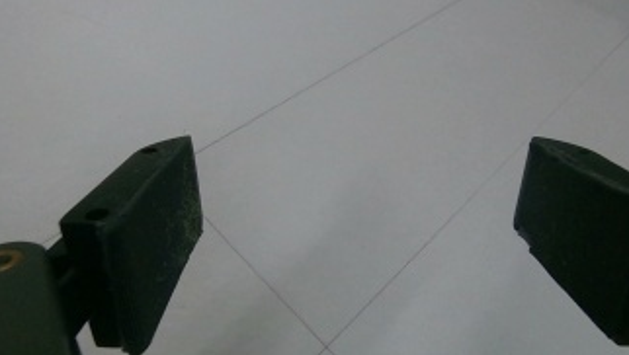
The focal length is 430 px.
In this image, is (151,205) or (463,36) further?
(463,36)

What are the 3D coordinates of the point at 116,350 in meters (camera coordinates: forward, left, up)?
(0.132, 0.062, -0.054)

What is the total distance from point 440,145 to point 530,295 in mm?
77

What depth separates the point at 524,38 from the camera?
10.32 inches

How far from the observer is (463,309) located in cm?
15.4

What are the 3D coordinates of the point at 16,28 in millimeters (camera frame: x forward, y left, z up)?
(206, 139, 69)

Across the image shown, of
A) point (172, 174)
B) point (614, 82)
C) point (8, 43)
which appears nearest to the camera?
point (172, 174)

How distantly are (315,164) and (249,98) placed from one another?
0.05 metres

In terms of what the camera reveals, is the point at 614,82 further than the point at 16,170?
Yes

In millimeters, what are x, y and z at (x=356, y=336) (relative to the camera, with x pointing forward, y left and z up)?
(143, -15, -55)

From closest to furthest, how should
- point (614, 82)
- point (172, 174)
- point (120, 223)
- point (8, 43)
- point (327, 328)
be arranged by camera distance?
point (120, 223) < point (172, 174) < point (327, 328) < point (8, 43) < point (614, 82)

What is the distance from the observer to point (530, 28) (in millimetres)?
270

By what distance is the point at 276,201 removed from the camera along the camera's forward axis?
169 mm

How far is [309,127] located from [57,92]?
4.27 inches

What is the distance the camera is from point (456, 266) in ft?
0.54

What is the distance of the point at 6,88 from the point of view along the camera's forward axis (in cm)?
18.4

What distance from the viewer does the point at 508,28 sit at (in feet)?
0.87

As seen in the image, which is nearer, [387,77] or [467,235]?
[467,235]

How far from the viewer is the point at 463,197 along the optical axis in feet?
0.60

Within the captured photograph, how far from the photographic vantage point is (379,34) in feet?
0.80

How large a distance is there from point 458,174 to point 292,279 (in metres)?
0.09

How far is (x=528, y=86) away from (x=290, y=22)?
0.450 ft

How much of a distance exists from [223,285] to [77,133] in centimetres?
8.9
